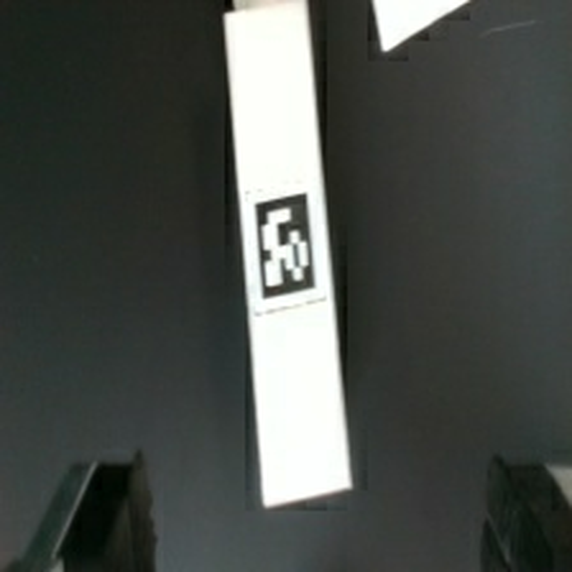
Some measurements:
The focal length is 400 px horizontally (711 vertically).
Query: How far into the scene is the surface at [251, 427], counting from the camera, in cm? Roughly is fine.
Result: I'd estimate 17 centimeters.
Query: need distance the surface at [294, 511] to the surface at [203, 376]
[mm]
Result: Around 51 millimeters, point to point.
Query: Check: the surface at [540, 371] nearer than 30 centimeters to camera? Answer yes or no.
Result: Yes.
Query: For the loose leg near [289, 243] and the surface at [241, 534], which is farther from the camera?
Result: The surface at [241, 534] is further away.
